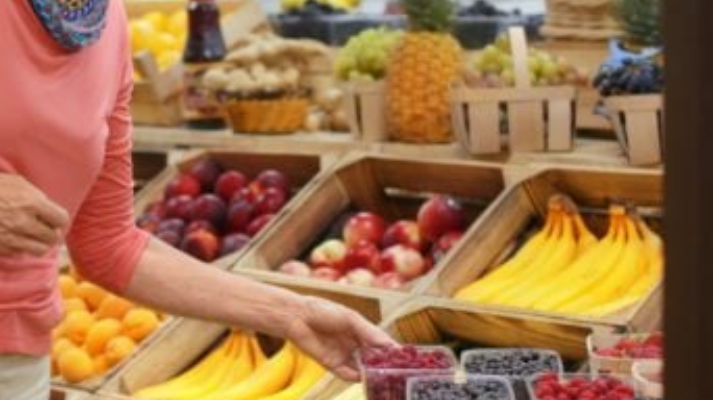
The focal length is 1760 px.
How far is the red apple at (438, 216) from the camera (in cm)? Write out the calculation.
Edge pixels: (416, 220), (465, 220)
Actual span ≈ 10.8 cm
Apparent span = 465 - 416 = 49 px
Depth = focal length · actual span / apparent span = 1760 · 10.8 / 49 = 387.9 cm
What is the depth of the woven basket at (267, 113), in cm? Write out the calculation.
Edge pixels: (224, 116), (310, 112)
Actual span ≈ 21.4 cm
Apparent span = √((310 - 224)² + (116 - 112)²) = 86 px
Depth = focal length · actual span / apparent span = 1760 · 21.4 / 86 = 438.0 cm
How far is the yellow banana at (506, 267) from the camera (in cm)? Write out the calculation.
Edge pixels: (467, 299), (561, 222)
Actual span ≈ 24.5 cm
Apparent span = √((561 - 467)² + (299 - 222)²) = 122 px
Depth = focal length · actual span / apparent span = 1760 · 24.5 / 122 = 353.4 cm
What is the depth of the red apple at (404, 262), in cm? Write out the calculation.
Edge pixels: (380, 262), (428, 262)
Actual span ≈ 10.3 cm
Apparent span = 428 - 380 = 48 px
Depth = focal length · actual span / apparent span = 1760 · 10.3 / 48 = 377.7 cm
